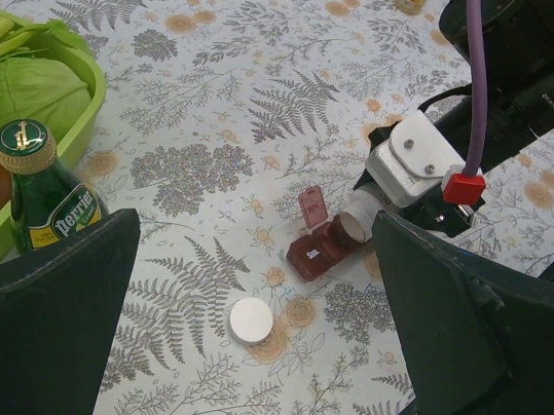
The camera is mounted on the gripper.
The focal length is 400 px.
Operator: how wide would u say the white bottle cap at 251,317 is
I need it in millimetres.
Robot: 38
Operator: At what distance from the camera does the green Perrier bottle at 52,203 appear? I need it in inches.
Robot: 9.5
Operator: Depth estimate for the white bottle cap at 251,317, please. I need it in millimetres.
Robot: 352
